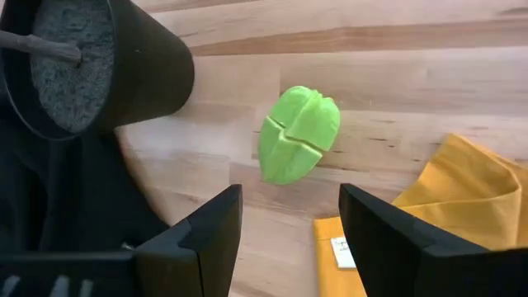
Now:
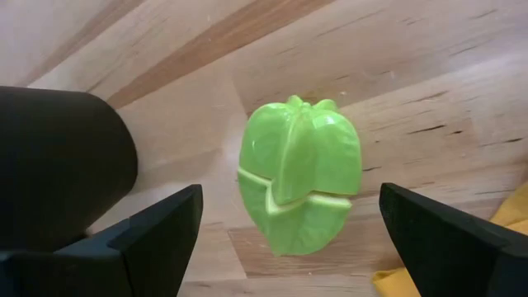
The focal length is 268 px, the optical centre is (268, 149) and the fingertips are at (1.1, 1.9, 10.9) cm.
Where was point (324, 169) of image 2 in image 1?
[316, 131]
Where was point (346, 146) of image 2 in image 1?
[332, 121]
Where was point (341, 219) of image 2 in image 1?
[312, 164]
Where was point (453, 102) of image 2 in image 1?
[395, 129]
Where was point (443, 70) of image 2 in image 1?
[396, 110]
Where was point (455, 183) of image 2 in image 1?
[381, 175]
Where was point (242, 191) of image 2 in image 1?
[263, 130]
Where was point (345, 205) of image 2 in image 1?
[318, 155]
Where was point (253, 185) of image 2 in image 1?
[272, 127]
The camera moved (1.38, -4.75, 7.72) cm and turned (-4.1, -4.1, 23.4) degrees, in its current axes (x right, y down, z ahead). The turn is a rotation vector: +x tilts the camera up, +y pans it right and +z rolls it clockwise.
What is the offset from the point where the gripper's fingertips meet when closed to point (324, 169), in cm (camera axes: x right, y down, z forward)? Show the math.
Match in image 1: (316, 131)
Lens distortion: small
Corrected for the turn = (316, 131) rotated by (4.1, 4.1, -23.4) degrees = (321, 90)
Shift in y = 90 - 169 = -79 px
Pixels from centre = 90 - 149 = -59 px
Depth = (focal length * move down - pixels from centre * move ahead) / shift = (268 * (-4.75) - (-59) * 7.72) / (-79) = (-1273 - (-455.48)) / (-79) = -817.52 / (-79) = 10.3 cm
Right of the camera = (x - centre x) * depth / focal length = (324 - 268) * 10.3 / 268 = 2.2 cm
Down from the camera = (y - centre y) * depth / focal length = (169 - 149) * 10.3 / 268 = 0.8 cm
From the fingertips = (right, down, depth) - fingertips = (2.2, 0.8, 10.3) - (1.1, 1.9, 10.9) = (1.1, -1.1, -0.6) cm
Would closing now pinch that exact spot? maybe
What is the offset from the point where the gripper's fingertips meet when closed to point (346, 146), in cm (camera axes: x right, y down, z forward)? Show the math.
Match in image 1: (332, 121)
Lens distortion: small
Corrected for the turn = (332, 121) rotated by (4.1, 4.1, -23.4) degrees = (332, 73)
Shift in y = 73 - 146 = -73 px
Pixels from centre = 73 - 149 = -76 px
Depth = (focal length * move down - pixels from centre * move ahead) / shift = (268 * (-4.75) - (-76) * 7.72) / (-73) = (-1273 - (-586.72)) / (-73) = -686.28 / (-73) = 9.4 cm
Right of the camera = (x - centre x) * depth / focal length = (346 - 268) * 9.4 / 268 = 2.7 cm
Down from the camera = (y - centre y) * depth / focal length = (146 - 149) * 9.4 / 268 = -0.1 cm
From the fingertips = (right, down, depth) - fingertips = (2.7, -0.1, 9.4) - (1.1, 1.9, 10.9) = (1.6, -2.0, -1.5) cm
Would closing now pinch that exact spot? no
